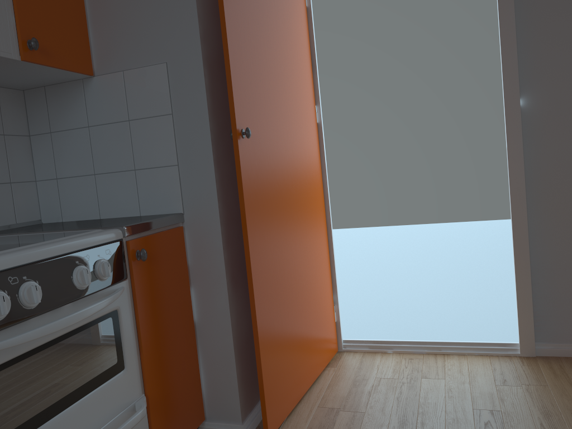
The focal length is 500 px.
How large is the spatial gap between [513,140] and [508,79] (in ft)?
0.91

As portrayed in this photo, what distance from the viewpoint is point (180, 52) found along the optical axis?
69.9 inches

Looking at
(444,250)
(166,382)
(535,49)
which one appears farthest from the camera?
(444,250)

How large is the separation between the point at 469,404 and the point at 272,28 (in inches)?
67.2

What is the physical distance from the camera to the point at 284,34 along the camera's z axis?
217 centimetres

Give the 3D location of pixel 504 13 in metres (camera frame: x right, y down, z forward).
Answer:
(1.04, -0.87, 2.21)

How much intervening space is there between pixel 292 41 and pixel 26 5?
3.67 ft

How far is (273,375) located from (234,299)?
1.06ft

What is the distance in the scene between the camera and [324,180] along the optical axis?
255cm

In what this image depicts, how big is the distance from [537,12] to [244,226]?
1.64 m

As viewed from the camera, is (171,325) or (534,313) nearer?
(171,325)

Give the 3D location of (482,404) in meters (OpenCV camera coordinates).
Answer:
(0.83, 0.76, 1.93)

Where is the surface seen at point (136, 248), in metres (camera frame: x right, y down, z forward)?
(-0.42, 0.12, 1.54)

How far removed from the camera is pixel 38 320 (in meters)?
1.16

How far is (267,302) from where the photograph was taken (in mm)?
1861

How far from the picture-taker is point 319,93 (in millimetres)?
2515

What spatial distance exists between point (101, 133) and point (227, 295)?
31.1 inches

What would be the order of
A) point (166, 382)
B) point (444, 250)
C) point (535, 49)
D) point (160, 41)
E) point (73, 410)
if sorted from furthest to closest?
point (444, 250), point (535, 49), point (160, 41), point (166, 382), point (73, 410)

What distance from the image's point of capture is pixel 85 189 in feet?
6.45

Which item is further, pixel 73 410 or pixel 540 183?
pixel 540 183

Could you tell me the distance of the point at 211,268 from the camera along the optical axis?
5.98 feet

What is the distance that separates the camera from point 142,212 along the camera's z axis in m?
1.89

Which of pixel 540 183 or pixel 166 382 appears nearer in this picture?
pixel 166 382
